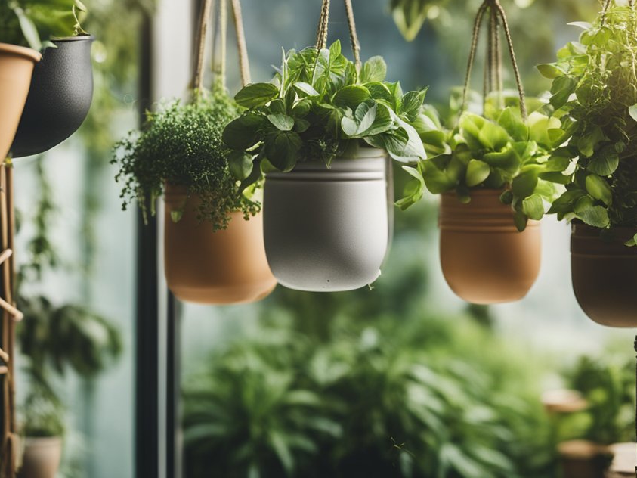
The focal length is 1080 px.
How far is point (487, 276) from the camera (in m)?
1.695
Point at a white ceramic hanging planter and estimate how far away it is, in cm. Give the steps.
Location: (329, 222)
Opposite edges: (287, 287), (373, 150)
Span in the image = sqrt((373 - 287)^2 + (287 - 150)^2) = 162 px
Actual span ≈ 22.8 cm
Depth = focal length * actual span / span in the image = 1080 * 22.8 / 162 = 152.0 cm
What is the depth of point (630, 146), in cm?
151.7
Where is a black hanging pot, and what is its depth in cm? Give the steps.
Location: (56, 96)
Opposite edges: (26, 156), (85, 35)
Span in the image = sqrt((85 - 26)^2 + (156 - 35)^2) = 135 px
Actual span ≈ 18.6 cm
Depth = focal length * actual span / span in the image = 1080 * 18.6 / 135 = 148.8 cm
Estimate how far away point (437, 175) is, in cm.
168.3
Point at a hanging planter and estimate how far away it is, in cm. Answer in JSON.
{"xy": [326, 153], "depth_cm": 150.7}
